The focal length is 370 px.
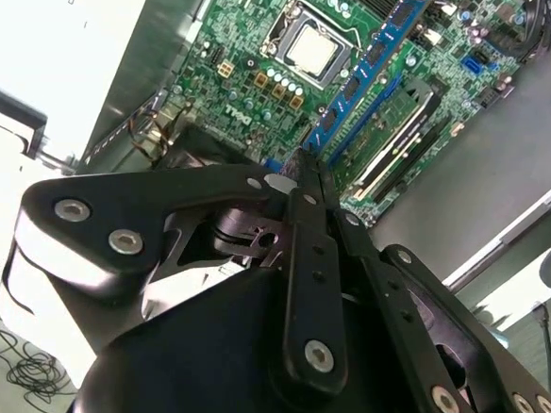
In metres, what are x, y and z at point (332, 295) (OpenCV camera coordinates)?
(0.012, 0.019, 0.080)

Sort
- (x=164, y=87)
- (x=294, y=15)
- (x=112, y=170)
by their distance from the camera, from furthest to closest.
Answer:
(x=164, y=87)
(x=294, y=15)
(x=112, y=170)

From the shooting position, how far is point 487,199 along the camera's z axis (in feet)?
0.906

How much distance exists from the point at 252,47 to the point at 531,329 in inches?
83.11

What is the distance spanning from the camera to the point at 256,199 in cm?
10.9

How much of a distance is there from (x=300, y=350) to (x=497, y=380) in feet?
0.173

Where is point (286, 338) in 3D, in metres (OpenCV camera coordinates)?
(0.002, 0.023, 0.065)

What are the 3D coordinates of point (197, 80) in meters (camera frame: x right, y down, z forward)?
(-0.069, -0.112, 0.330)

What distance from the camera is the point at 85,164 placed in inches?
9.03

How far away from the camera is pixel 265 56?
0.311m

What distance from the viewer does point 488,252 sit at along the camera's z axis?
0.228 meters

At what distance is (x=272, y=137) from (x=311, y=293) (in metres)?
0.290

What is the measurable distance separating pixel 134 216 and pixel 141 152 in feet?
0.736

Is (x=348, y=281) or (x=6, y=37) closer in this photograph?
(x=348, y=281)

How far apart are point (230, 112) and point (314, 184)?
22.8 cm

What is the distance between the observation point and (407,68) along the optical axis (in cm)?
31.6

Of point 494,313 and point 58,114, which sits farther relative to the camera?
point 494,313

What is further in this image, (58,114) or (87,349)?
(58,114)

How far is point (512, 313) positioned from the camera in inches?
19.01

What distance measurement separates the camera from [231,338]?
0.068 meters

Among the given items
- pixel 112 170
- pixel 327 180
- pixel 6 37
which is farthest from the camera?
pixel 112 170

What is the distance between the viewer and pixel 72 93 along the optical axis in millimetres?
197

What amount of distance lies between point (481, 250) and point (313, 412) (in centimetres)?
20.7
